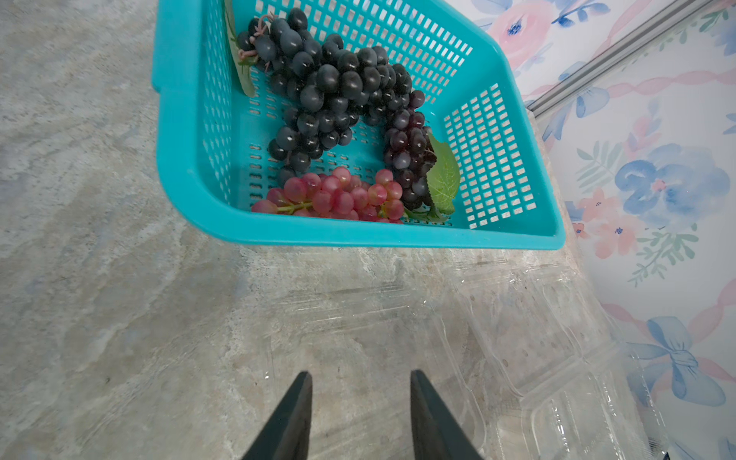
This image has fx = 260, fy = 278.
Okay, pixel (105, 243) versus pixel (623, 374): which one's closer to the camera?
pixel (105, 243)
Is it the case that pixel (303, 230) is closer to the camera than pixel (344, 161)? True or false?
true
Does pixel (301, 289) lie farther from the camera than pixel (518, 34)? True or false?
false
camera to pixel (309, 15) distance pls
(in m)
0.252 metres
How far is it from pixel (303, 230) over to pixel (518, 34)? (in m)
0.602 metres
